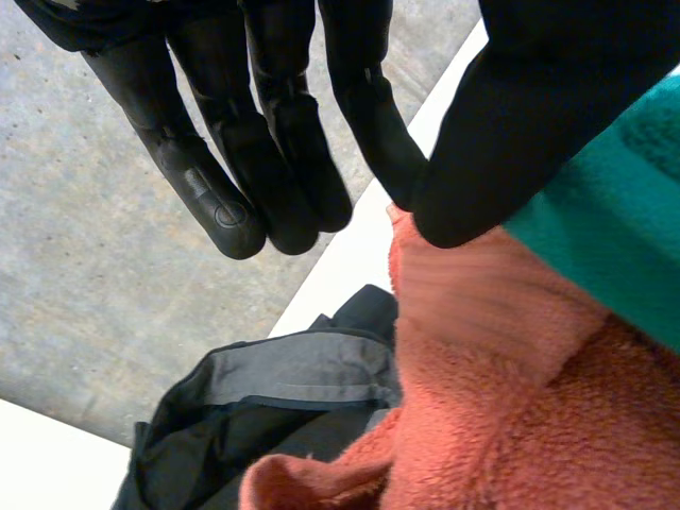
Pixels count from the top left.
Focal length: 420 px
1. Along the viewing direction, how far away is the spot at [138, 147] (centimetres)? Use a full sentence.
The image puts the spot at [138, 147] at a depth of 43.0 centimeters.
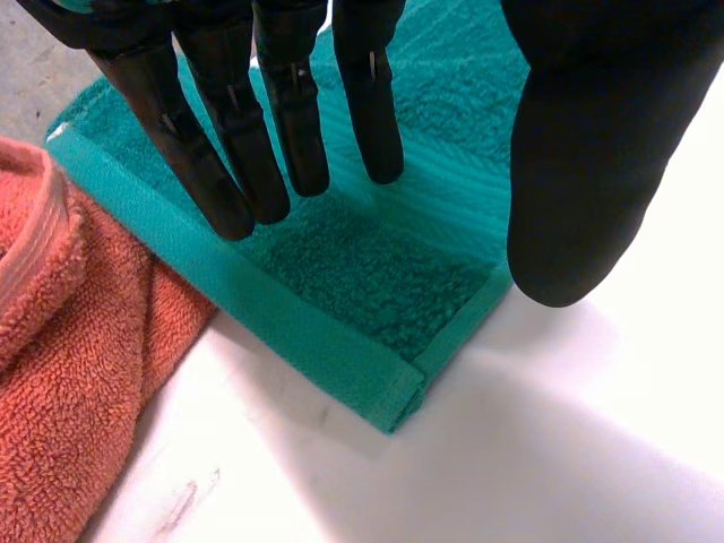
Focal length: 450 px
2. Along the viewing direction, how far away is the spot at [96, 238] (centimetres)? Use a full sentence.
The image puts the spot at [96, 238] at a depth of 16.4 centimeters.
